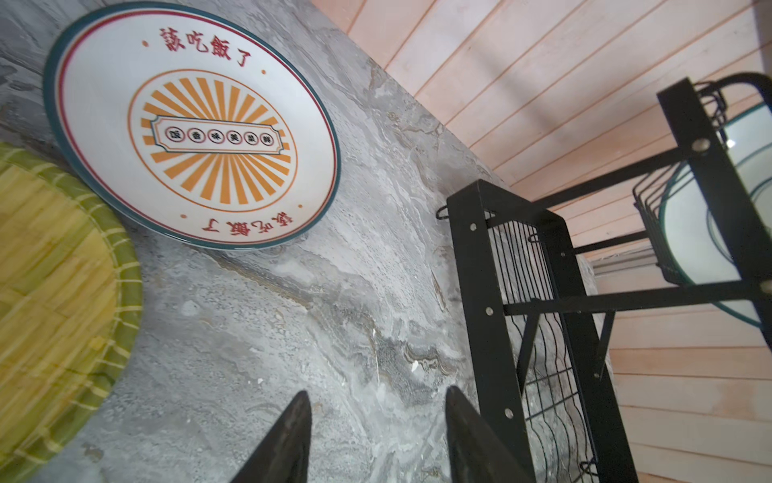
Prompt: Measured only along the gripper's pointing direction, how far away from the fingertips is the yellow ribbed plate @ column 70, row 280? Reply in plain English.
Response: Still 6.9 centimetres.

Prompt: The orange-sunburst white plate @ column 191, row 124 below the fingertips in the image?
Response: No.

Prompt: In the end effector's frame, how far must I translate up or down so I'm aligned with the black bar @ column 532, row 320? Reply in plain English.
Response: The gripper's vertical error to the black bar @ column 532, row 320, expressed in its own frame, is 9.4 centimetres down.

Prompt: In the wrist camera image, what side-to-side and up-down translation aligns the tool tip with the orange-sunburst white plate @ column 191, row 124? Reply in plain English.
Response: The move is 15.0 centimetres left and 7.4 centimetres up.

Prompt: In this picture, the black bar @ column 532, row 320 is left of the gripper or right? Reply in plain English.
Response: I'd say right.

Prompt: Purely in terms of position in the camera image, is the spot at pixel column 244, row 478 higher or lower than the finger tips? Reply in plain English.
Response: In the camera image, the spot at pixel column 244, row 478 appears lower than the finger tips.

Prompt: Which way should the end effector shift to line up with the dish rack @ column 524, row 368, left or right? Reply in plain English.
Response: right

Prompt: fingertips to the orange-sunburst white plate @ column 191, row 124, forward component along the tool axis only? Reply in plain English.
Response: Around 18.1 centimetres forward.

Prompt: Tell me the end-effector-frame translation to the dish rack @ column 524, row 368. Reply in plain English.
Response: The TCP reaches the dish rack @ column 524, row 368 after a tool-frame translation of 14.9 centimetres right, 13.4 centimetres down and 13.0 centimetres forward.

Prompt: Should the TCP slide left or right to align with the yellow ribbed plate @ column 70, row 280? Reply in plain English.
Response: For the yellow ribbed plate @ column 70, row 280, it's left.

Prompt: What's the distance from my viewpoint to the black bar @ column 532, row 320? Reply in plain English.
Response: I'd say 27.2 centimetres.

